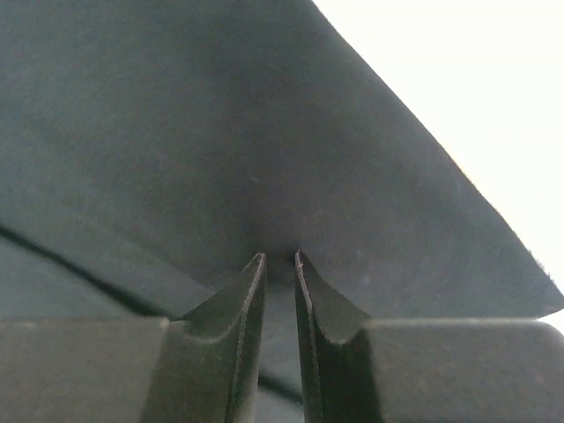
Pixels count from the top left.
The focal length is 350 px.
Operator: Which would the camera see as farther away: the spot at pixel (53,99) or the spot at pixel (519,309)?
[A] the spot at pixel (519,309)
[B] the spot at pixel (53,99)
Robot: [A] the spot at pixel (519,309)
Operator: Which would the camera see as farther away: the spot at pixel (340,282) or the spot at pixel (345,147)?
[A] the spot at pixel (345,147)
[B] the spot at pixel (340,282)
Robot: [B] the spot at pixel (340,282)
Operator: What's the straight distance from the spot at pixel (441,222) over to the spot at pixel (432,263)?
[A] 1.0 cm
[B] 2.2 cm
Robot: [B] 2.2 cm
